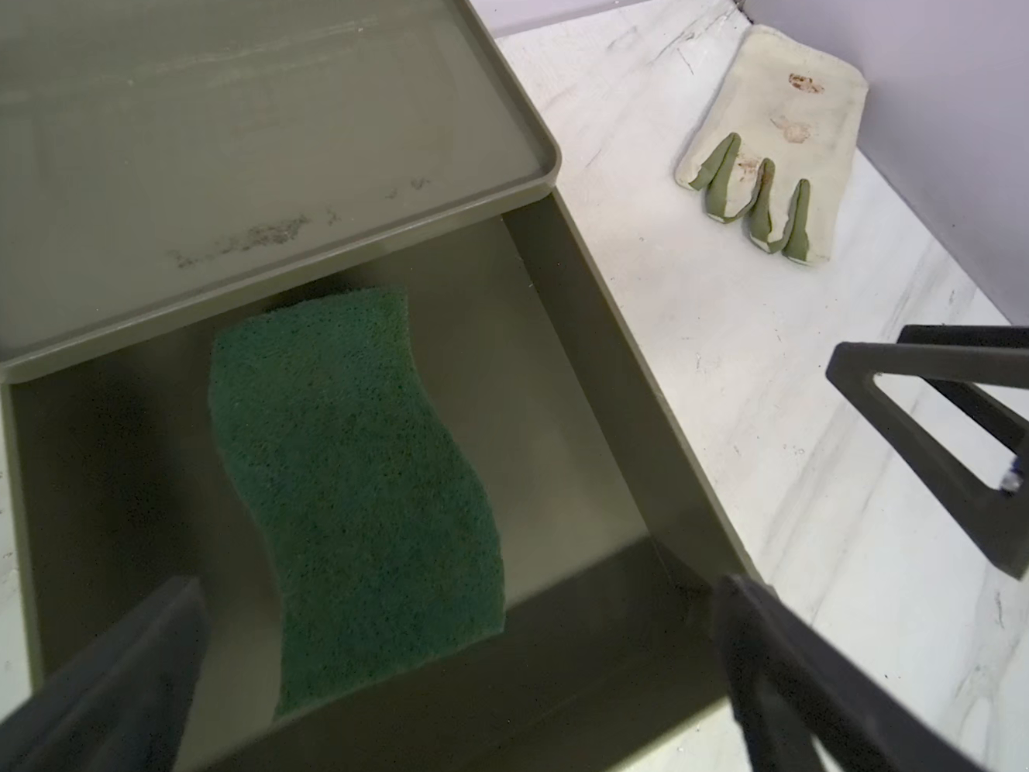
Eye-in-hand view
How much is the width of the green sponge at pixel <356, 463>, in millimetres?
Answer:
about 70 millimeters
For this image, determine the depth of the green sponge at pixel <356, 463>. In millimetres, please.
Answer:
about 166 millimeters
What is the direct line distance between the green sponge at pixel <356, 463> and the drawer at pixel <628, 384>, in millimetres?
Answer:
about 99 millimeters
